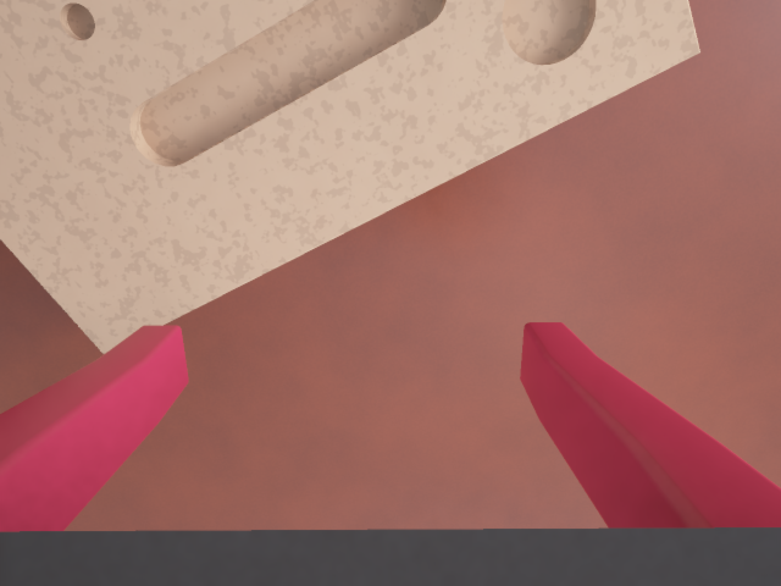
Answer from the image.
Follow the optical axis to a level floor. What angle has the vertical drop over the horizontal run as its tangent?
approx. 64 degrees
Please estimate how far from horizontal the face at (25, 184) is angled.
approx. 0 degrees
